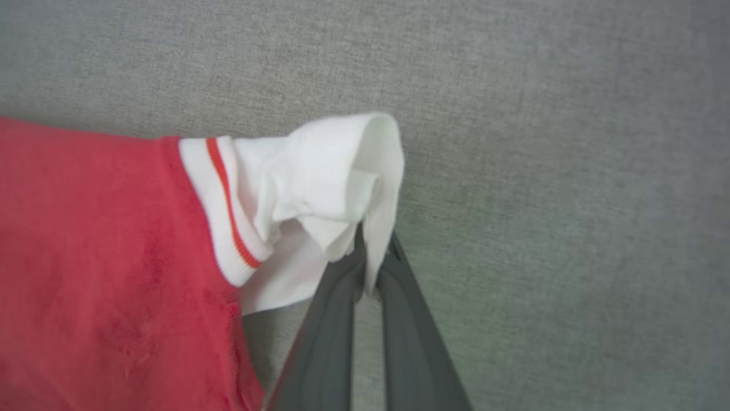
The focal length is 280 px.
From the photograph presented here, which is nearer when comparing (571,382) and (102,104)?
(571,382)

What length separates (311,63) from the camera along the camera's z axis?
0.123 metres

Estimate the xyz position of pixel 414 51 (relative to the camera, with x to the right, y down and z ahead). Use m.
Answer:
(0.021, -0.064, 0.117)

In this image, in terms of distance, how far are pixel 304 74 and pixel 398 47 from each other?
0.141 ft

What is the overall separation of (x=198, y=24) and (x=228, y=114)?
0.164ft

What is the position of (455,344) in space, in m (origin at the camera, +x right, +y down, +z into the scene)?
(0.039, 0.060, 0.116)

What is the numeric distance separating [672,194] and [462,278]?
0.296ft

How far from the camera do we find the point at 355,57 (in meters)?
0.120

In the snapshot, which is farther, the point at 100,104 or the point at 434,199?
the point at 100,104

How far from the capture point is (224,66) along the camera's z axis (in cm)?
12.9

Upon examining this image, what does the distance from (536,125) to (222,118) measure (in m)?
0.137

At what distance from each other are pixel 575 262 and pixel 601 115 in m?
0.060

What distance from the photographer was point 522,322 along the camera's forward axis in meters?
0.112

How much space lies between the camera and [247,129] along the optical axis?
0.414 ft

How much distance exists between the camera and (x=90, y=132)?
0.137 m

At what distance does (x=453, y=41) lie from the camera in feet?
0.379

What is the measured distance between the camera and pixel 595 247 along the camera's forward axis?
108mm

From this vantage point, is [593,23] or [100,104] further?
[100,104]

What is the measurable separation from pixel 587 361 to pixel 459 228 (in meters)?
0.077

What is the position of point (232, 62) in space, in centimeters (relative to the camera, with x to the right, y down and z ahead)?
(-6.1, -6.5, 12.8)

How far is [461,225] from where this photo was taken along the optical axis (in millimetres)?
114
